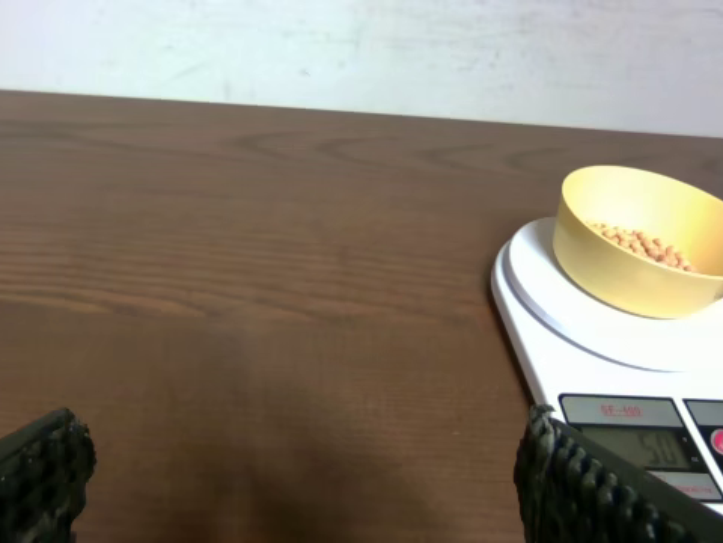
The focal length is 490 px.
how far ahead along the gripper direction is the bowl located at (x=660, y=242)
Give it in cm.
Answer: 24.6cm
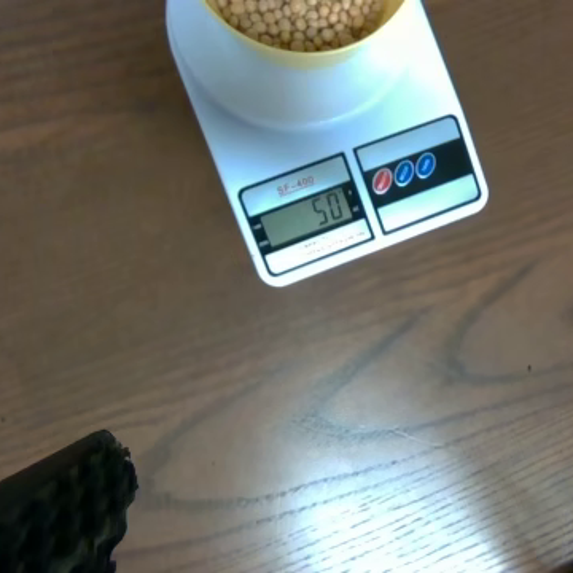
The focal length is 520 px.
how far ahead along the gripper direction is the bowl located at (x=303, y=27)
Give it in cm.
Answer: 23.7cm
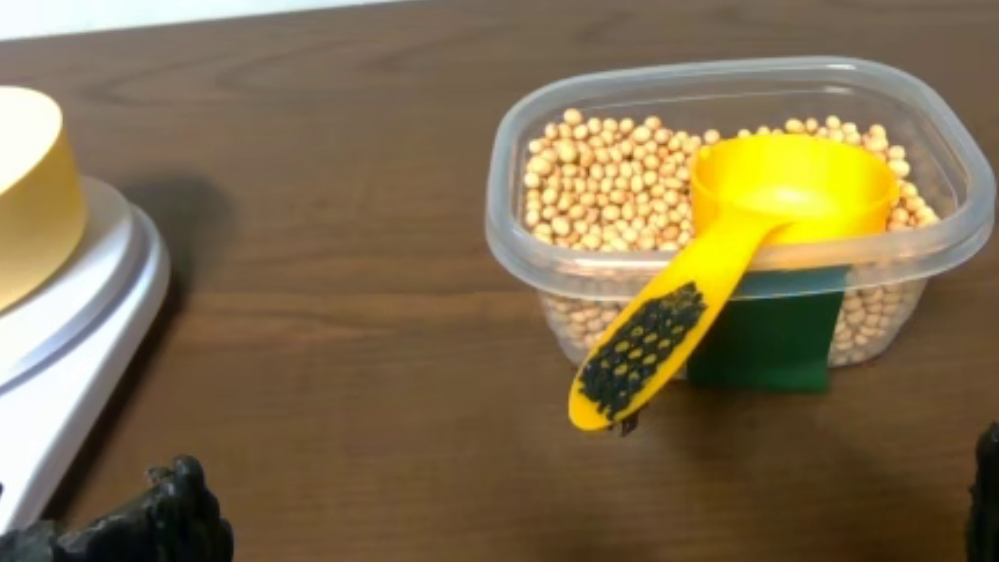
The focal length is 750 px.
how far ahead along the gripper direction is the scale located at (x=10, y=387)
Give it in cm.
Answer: 14.8cm
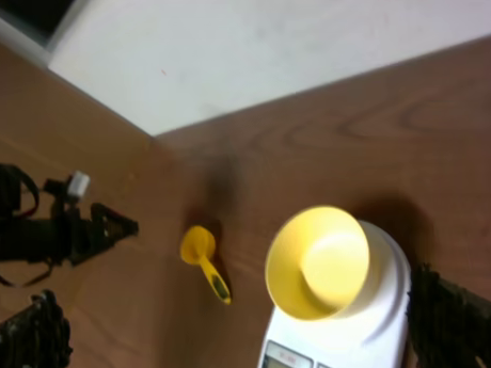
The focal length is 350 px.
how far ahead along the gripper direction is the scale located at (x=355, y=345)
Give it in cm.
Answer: 17.0cm
